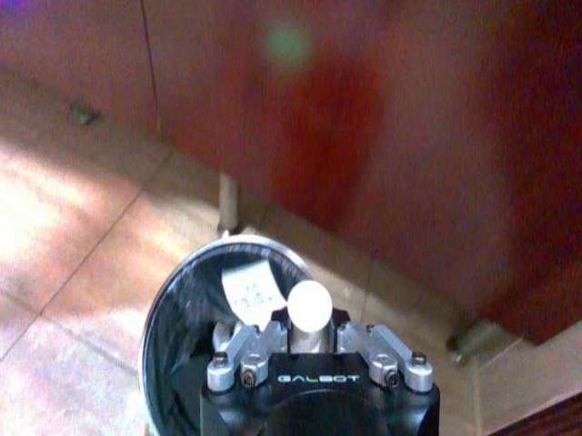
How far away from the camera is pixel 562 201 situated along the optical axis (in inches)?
14.46

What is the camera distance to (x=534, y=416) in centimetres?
50.6

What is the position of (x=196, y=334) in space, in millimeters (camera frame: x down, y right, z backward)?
(130, -151, -464)

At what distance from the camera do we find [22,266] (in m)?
0.600

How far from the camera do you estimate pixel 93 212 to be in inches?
27.29

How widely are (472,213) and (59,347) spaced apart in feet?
2.364

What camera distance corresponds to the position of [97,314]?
22.90 inches

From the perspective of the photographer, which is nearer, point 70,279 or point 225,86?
point 225,86

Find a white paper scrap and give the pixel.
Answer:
(249,290)

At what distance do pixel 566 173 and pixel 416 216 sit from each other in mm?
177

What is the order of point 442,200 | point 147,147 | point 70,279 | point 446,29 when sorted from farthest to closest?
point 147,147
point 70,279
point 442,200
point 446,29

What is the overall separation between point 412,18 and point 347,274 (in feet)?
1.583

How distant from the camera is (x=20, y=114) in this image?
798mm

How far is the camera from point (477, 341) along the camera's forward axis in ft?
2.046

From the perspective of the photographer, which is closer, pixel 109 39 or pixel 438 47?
pixel 438 47

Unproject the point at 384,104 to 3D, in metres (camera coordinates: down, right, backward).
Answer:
(-0.119, 0.121, -0.389)

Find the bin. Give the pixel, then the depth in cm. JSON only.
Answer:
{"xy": [176, 299], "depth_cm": 37.7}

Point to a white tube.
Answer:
(310,304)

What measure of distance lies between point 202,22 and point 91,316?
1.542 ft

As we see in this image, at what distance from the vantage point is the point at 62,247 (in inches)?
25.06
